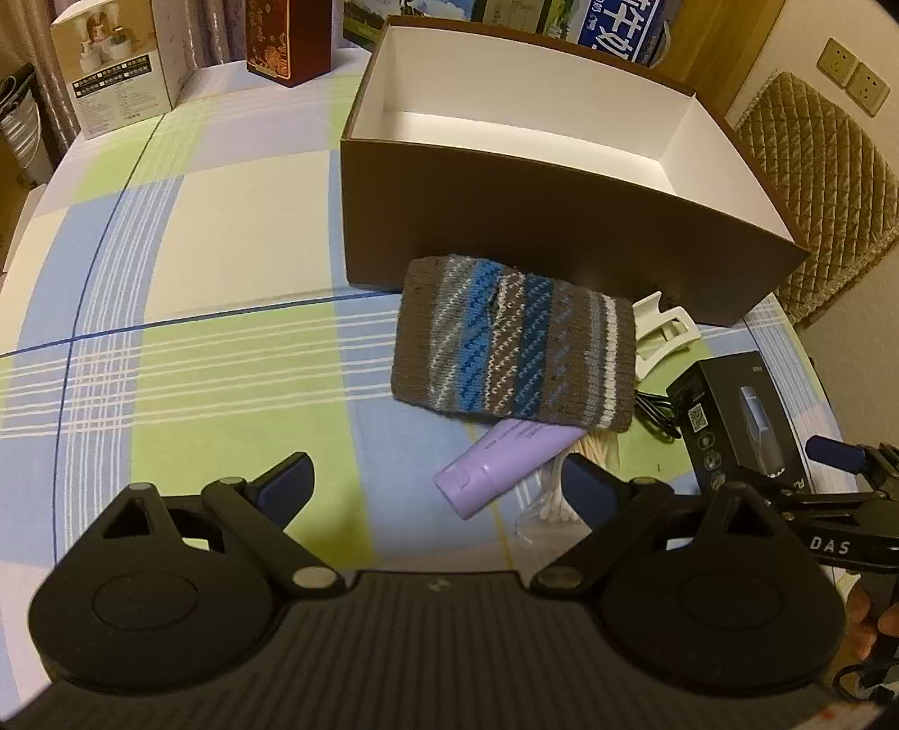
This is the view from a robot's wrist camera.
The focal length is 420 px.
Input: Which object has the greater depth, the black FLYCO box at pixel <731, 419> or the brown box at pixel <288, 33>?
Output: brown box
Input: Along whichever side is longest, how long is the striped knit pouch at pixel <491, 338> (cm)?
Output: 13.7
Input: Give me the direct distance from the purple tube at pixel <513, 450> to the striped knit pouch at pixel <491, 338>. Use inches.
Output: 2.4
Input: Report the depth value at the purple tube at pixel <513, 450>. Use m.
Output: 0.212
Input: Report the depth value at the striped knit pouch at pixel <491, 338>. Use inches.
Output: 8.8
